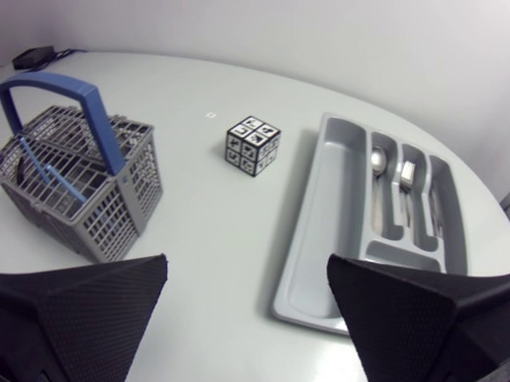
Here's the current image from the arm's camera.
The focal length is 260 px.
For a two-finger grasp, how wide is the cube? In centimetres, please. Just the number.
8.7
Range to the cube? In centimetres, please. Just the number.
37.0
I'm trying to tell which is farther from the camera, the tray or the basket.
tray
